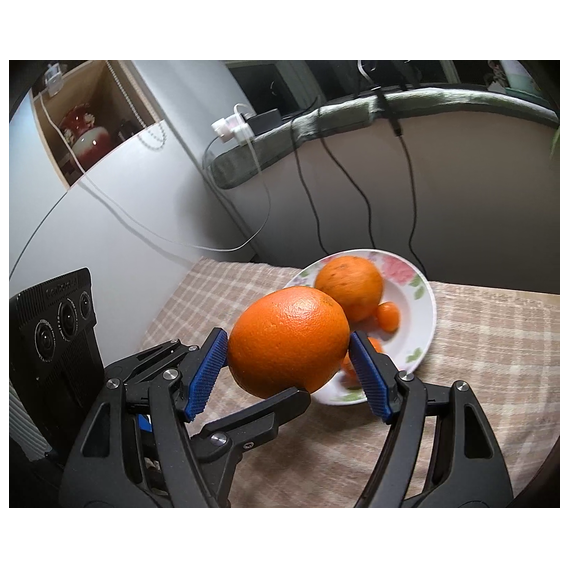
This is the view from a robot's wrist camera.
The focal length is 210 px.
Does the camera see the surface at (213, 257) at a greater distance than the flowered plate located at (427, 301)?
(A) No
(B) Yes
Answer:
B
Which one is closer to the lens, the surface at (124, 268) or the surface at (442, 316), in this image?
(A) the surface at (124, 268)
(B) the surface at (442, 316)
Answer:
B
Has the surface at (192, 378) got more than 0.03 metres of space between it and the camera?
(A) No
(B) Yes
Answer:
B
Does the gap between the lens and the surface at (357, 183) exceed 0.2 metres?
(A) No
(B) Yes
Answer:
B
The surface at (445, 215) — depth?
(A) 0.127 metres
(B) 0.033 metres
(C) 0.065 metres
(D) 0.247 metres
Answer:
D
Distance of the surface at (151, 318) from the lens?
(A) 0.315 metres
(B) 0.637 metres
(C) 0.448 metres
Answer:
C
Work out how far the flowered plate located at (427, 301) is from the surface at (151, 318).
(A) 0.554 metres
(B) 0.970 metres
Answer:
A
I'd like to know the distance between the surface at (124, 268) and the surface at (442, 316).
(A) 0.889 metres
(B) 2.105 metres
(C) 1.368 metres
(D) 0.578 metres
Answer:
D
